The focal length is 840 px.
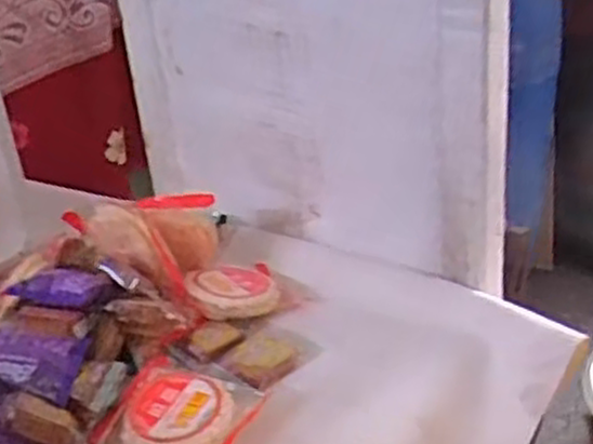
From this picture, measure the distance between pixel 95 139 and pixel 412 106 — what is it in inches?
27.00

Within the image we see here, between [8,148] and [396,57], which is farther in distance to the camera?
[8,148]

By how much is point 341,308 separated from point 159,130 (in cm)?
26.0

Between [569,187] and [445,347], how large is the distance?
1002 mm

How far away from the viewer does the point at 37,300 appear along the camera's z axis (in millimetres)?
614

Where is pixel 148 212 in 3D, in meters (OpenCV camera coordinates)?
(-0.122, -0.008, 0.690)

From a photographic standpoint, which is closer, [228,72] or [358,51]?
[358,51]

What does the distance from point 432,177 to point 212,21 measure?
0.241 metres

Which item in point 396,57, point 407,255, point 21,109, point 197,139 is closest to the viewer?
point 396,57

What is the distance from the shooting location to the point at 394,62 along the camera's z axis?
658mm

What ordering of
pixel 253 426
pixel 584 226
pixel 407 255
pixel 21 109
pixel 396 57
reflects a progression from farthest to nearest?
1. pixel 584 226
2. pixel 21 109
3. pixel 407 255
4. pixel 396 57
5. pixel 253 426

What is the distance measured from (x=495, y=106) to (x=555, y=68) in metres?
0.825

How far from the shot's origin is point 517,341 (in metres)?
0.622

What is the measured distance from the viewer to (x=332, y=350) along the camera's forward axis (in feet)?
2.145

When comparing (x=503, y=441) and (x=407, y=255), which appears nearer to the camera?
(x=503, y=441)

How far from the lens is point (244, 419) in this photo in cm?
57.3

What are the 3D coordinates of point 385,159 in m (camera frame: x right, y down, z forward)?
(0.075, -0.053, 0.712)

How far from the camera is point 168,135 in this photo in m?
0.810

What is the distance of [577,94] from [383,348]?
99.7cm

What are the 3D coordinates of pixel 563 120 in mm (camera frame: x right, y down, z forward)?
(466, -177, 1495)

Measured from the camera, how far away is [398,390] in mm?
622

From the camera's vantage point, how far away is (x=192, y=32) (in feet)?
2.504

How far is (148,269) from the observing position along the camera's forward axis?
0.674m
